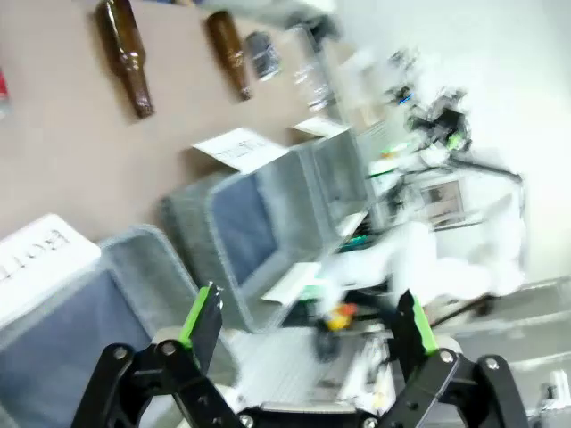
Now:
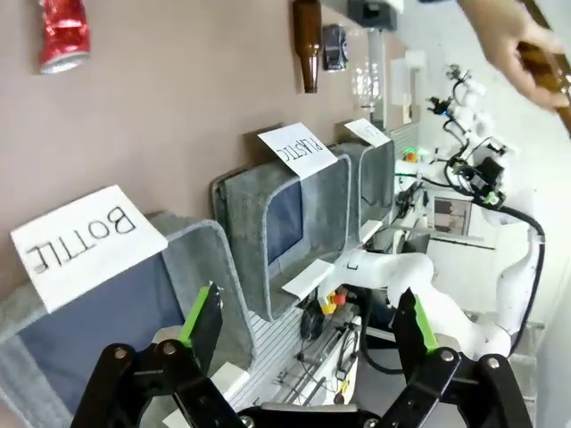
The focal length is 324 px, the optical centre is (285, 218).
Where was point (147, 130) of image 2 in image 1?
[78, 158]
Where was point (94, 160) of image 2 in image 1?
[30, 192]
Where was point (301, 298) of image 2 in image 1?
[284, 304]
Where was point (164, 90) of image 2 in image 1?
[89, 119]
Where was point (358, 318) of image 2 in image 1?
[372, 324]
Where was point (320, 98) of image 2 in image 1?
[261, 105]
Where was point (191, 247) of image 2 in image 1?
[142, 264]
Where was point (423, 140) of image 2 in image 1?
[394, 137]
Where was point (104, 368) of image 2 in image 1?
on the gripper
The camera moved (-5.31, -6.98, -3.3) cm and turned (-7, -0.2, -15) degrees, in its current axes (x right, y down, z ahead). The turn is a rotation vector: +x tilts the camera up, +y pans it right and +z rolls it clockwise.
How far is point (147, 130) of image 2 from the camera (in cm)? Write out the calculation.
Same point in image 1: (78, 158)
Lens distortion: too large to triangulate
Depth by eye ≈ 34.8 cm
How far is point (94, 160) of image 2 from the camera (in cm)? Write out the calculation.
Same point in image 1: (30, 192)
Lens distortion: too large to triangulate
Depth by eye ≈ 29.7 cm
